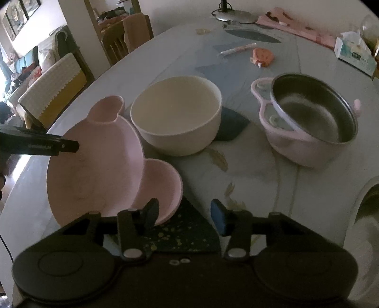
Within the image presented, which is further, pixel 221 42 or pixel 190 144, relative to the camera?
pixel 221 42

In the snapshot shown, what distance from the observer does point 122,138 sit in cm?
24.3

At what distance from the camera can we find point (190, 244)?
17.3 cm

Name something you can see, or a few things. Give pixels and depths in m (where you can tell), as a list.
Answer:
- orange pouch (263, 55): 0.328 m
- dark mat (186, 232): 0.181 m
- cream bowl (176, 113): 0.254 m
- pink holder (291, 147): 0.167 m
- tube (236, 49): 0.364 m
- tissue box (355, 53)

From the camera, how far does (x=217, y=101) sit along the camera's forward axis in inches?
8.12

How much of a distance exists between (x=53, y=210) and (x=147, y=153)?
156 millimetres

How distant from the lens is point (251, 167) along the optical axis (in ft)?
0.687

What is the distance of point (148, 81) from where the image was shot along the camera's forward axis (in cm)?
34.2

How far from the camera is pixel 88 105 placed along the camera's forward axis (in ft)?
1.103

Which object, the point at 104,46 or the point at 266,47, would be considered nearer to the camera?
the point at 266,47

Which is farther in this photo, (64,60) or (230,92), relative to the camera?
(64,60)

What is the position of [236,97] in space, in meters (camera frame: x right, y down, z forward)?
(0.084, -0.109, 0.279)

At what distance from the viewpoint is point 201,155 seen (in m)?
0.229

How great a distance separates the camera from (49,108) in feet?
4.108

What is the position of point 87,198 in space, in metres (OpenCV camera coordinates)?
(-0.138, 0.053, 0.214)

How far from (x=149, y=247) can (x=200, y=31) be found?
24.77 inches

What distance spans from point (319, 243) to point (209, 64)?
38.5cm

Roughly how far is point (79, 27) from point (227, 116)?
203.5 cm
